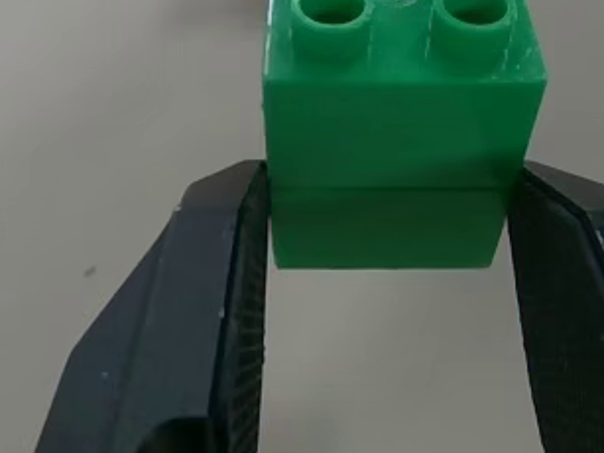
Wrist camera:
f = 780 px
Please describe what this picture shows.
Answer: The picture shows a green toy building block with round hollow studs held between two dark gripper fingers above a plain, light greyish surface.
Length of the straight line joining the green cube at (398, 83) and point (418, 60)?
Answer: 0.4 cm
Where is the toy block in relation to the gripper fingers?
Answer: Between the two gripper fingers.
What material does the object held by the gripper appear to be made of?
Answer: It appears to be made of glossy plastic.
Please report the distance between the lens and point (262, 207).
Answer: 9.3 cm
What's the distance from my viewpoint to point (522, 168)?
Answer: 9.3 cm
Can you tell how far the green cube at (398, 83) is from the camera?
Answer: 8.3 cm
